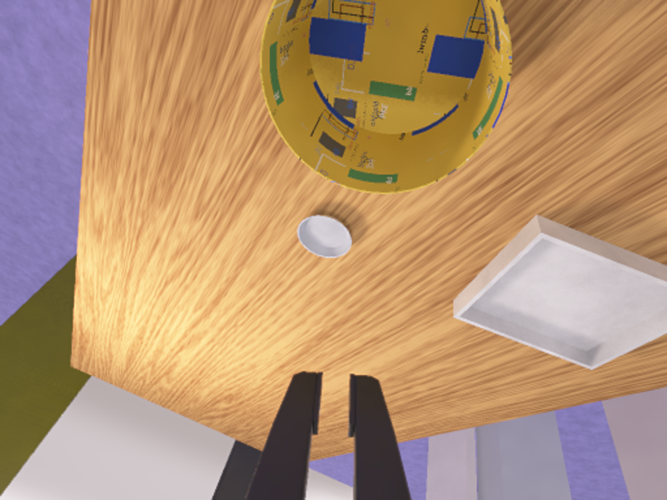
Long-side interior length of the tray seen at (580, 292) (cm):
16.2 centimeters
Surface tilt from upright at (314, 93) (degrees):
8 deg
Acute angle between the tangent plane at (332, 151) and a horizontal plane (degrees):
85 deg
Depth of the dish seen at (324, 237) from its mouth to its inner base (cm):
0.9 centimeters
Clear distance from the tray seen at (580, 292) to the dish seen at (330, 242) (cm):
13.8 centimeters
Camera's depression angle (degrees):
44 deg
